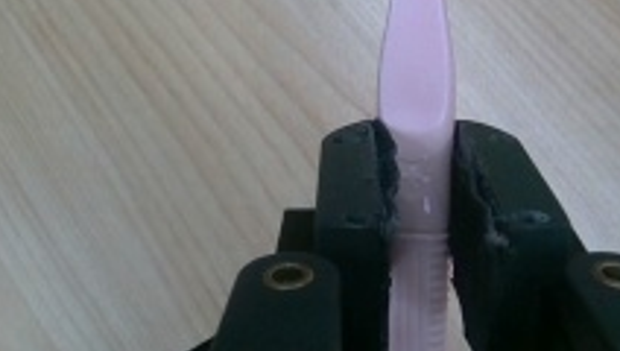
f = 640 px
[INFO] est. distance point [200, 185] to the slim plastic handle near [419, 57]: 12.1 cm
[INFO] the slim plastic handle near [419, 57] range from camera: 8.6 cm
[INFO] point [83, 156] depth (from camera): 20.5 cm
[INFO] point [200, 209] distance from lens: 19.5 cm
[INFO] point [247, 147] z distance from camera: 19.5 cm
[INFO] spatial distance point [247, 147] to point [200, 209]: 2.3 cm
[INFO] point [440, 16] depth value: 8.5 cm
